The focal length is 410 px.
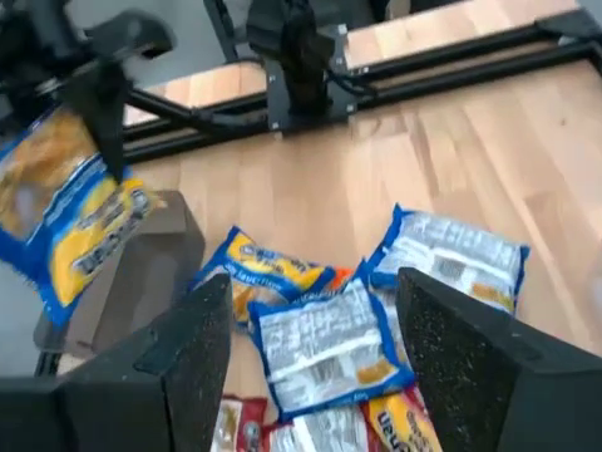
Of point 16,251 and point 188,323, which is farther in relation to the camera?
point 16,251

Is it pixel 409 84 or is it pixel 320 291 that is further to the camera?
pixel 409 84

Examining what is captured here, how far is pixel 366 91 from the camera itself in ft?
1.93

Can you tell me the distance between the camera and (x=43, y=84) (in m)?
0.27

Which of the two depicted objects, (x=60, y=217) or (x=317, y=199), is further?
(x=317, y=199)

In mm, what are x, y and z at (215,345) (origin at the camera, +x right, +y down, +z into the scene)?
(-18, 25, 82)

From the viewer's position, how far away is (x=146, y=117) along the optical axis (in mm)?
693

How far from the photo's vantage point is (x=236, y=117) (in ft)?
1.99

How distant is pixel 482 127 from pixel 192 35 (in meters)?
1.93

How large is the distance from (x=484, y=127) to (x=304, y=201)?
0.819 feet

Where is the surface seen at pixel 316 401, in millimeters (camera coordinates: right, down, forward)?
(13, 155, 360)

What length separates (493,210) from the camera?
0.47m

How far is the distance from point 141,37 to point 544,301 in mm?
416

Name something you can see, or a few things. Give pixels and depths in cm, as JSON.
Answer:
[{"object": "grey tray", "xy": [142, 269], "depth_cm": 46.8}, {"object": "face-down blue packet", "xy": [317, 345], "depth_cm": 36.7}]

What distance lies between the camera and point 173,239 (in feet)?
1.56

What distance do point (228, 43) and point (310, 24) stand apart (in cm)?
152.9

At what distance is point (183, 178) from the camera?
0.60 m

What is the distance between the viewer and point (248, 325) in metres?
0.41
